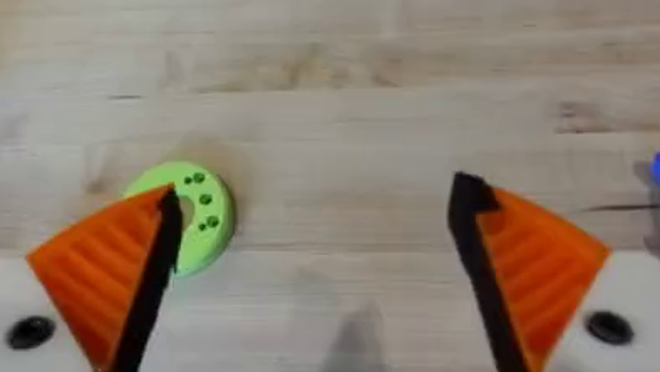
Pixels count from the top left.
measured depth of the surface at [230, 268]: 46.9 cm
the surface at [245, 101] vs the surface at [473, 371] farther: the surface at [245, 101]
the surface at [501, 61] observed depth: 50.7 cm
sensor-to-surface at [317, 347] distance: 44.3 cm
